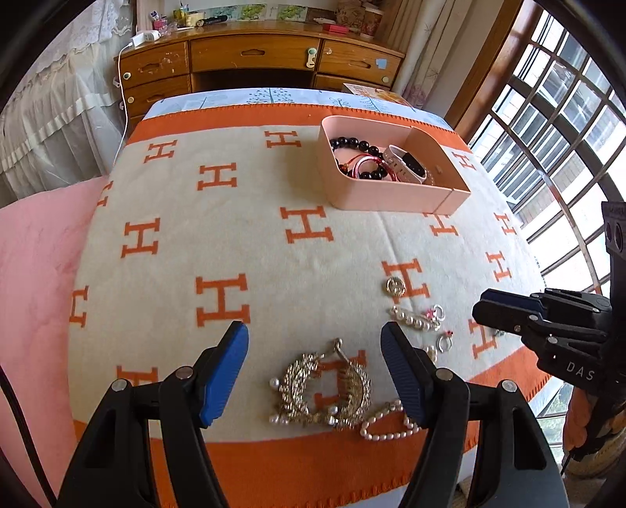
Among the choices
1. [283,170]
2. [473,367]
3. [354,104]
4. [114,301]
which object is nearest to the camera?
[114,301]

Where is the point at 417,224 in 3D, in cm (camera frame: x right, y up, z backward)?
(12.5, 4.7, -26.2)

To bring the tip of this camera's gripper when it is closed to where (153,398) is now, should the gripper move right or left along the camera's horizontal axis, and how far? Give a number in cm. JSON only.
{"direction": "left", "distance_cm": 5.7}

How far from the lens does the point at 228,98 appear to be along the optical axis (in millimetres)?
341

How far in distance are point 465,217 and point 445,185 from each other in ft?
0.18

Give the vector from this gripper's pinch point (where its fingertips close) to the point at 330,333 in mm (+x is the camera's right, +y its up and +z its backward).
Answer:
(16, -21, -61)

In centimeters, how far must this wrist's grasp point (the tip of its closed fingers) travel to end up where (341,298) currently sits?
8.0

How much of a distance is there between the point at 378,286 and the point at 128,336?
232 millimetres

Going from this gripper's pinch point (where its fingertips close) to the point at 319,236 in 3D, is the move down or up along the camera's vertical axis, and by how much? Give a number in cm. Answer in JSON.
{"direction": "up", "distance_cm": 6.2}

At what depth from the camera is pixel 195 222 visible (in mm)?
217

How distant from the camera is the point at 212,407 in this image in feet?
0.23

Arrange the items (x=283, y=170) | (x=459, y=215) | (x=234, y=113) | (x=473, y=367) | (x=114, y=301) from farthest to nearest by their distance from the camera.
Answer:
(x=234, y=113)
(x=459, y=215)
(x=283, y=170)
(x=473, y=367)
(x=114, y=301)

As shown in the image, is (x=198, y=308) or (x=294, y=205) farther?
(x=294, y=205)

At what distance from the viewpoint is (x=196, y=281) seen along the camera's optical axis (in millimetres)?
192

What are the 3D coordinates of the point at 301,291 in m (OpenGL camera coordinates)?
(-0.009, -0.022, -0.204)

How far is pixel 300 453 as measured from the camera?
0.470ft

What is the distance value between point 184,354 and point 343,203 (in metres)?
0.21

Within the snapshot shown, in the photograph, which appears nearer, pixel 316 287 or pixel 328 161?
pixel 316 287

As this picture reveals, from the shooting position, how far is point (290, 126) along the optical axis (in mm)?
313

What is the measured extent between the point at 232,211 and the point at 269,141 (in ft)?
0.42

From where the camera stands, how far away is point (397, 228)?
25.3cm

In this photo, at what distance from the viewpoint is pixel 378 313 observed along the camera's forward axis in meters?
0.20

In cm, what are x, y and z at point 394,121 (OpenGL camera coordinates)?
(15.7, 27.0, -37.7)

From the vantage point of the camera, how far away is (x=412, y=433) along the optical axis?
159 millimetres

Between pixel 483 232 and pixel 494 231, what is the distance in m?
0.04

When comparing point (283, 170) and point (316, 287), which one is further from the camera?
point (283, 170)

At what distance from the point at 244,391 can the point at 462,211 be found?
1.134ft
